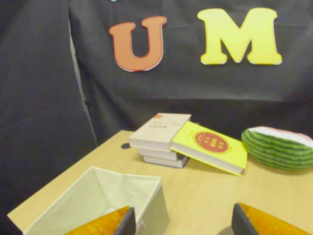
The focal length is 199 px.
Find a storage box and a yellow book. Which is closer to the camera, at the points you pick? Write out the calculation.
Storage box: pixel (103, 204), depth ≈ 48.2 cm
Yellow book: pixel (211, 146), depth ≈ 69.8 cm
Depths: 48.2 < 69.8
Closer to the camera: storage box
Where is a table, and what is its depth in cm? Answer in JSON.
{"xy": [211, 199], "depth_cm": 54.2}
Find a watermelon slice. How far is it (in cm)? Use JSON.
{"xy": [281, 148], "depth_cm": 58.9}
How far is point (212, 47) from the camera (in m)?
0.81
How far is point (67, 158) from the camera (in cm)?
111.6
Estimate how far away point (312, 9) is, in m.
0.56
